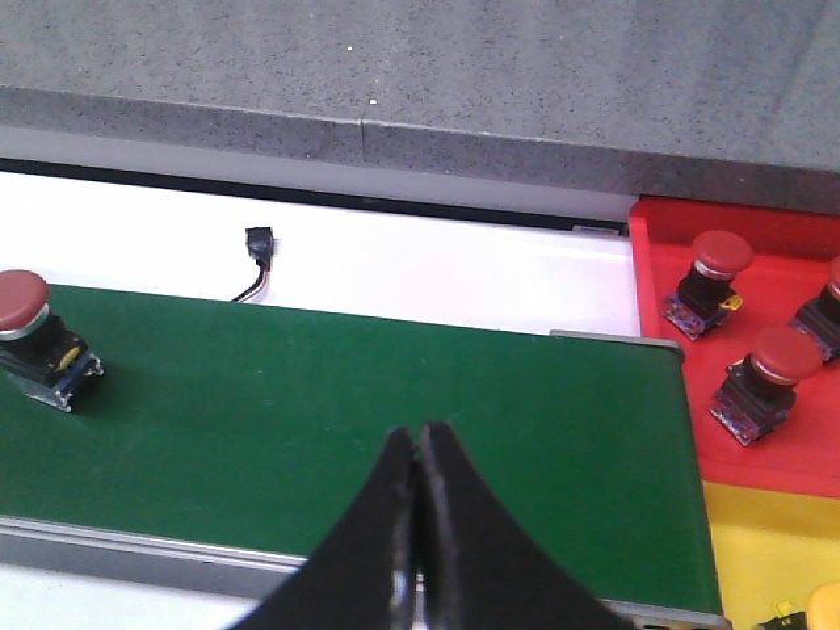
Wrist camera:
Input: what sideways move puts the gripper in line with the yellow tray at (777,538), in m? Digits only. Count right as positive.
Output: 0.203
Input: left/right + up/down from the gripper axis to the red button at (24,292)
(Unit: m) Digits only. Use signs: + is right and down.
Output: (-0.197, 0.038)
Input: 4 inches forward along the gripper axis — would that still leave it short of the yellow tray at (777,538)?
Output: Yes.
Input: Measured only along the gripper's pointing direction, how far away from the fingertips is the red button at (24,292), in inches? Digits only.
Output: 7.9
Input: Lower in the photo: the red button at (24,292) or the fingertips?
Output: The fingertips.
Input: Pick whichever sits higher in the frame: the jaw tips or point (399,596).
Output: The jaw tips.
